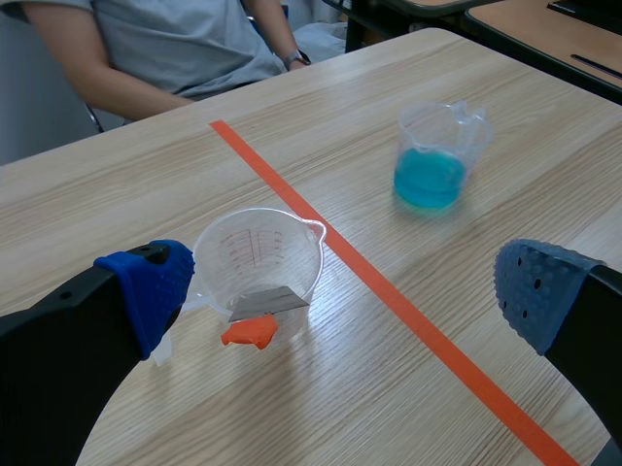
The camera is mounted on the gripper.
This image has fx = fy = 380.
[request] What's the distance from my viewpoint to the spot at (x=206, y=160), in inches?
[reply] 18.6 in.
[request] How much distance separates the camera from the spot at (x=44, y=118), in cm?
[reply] 83.5 cm.
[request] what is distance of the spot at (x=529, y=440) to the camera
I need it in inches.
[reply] 10.9 in.
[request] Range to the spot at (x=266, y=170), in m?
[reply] 0.464 m.
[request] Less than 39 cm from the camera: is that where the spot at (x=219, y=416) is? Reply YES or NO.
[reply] YES.
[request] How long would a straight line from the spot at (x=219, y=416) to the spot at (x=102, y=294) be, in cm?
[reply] 23.7 cm.
